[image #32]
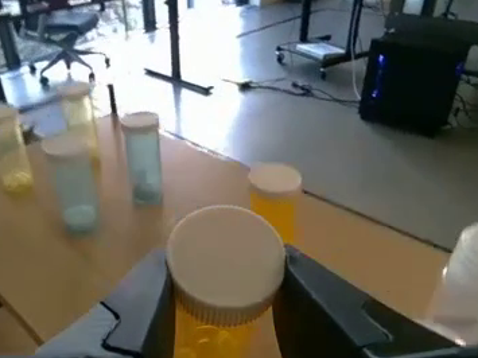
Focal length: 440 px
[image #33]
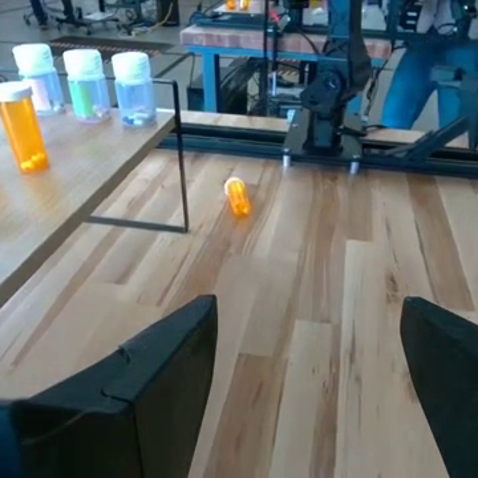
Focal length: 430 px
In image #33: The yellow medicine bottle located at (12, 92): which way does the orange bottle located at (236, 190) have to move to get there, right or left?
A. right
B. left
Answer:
B
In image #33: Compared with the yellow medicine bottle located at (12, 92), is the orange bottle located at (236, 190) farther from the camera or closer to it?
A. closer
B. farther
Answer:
B
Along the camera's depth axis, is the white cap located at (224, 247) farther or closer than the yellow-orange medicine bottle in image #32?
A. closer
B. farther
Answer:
A
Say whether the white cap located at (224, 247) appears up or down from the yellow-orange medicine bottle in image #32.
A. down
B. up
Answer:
A
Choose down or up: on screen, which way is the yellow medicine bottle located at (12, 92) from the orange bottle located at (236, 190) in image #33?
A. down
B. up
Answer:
B
